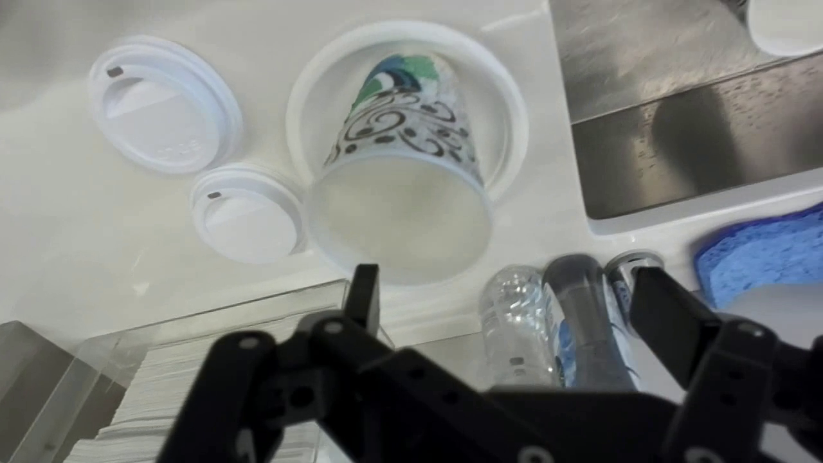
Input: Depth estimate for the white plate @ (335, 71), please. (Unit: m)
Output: 0.271 m
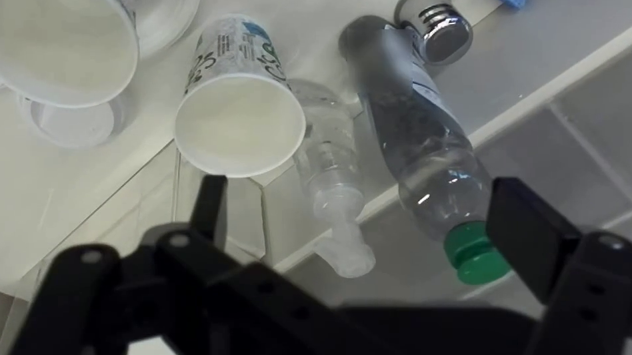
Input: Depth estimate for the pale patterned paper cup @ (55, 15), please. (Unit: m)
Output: 0.338 m
